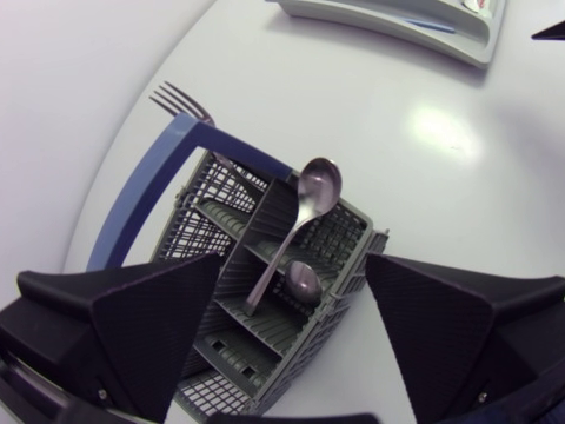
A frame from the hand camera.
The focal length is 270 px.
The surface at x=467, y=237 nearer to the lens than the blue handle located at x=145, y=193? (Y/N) N
